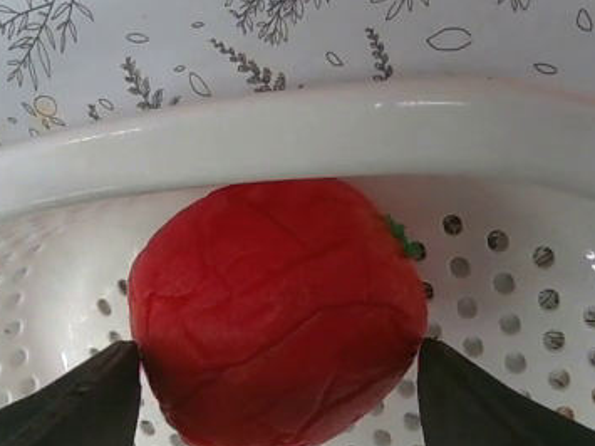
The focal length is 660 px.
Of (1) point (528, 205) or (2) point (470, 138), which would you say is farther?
(1) point (528, 205)

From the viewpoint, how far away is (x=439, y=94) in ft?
0.278

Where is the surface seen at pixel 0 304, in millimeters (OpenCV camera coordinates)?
(-94, 26, 205)

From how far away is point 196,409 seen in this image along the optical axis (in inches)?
5.25

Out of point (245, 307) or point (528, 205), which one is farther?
point (528, 205)

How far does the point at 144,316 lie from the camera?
0.451 feet

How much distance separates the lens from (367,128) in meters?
0.088

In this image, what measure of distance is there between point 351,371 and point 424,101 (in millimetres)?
64

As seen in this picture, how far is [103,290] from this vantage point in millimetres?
216

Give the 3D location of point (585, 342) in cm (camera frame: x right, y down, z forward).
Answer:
(7.6, 3.2, 17.3)

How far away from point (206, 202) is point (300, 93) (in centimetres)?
5.7

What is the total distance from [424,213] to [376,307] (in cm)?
5.1

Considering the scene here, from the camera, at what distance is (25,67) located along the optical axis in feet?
0.669

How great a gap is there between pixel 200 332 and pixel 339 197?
0.040 meters

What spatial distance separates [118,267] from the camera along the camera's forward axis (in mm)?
211

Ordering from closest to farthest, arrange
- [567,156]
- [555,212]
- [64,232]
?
[567,156] → [555,212] → [64,232]

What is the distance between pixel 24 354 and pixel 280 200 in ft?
0.430

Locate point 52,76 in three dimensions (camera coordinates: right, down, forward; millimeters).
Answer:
(-75, -44, 202)

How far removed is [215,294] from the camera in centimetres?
13.1

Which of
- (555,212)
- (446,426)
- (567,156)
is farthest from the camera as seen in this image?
(555,212)

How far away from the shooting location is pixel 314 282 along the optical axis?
129 millimetres

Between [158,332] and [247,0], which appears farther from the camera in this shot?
[247,0]

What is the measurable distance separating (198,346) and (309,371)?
0.023 m
